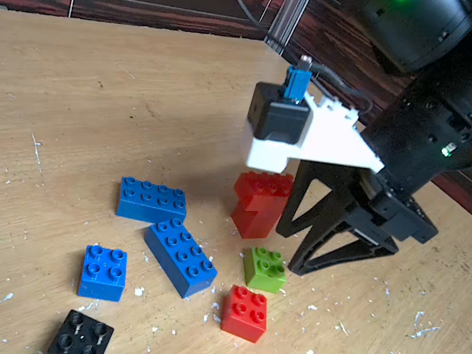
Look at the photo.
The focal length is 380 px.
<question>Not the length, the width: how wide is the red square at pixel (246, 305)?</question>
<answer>Approx. 34 millimetres</answer>
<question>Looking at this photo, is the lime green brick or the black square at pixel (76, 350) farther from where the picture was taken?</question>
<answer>The lime green brick</answer>
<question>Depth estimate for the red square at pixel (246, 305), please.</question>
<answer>Approx. 307 millimetres</answer>
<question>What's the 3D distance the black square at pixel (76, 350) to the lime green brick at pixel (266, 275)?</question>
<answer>Approx. 175 millimetres</answer>
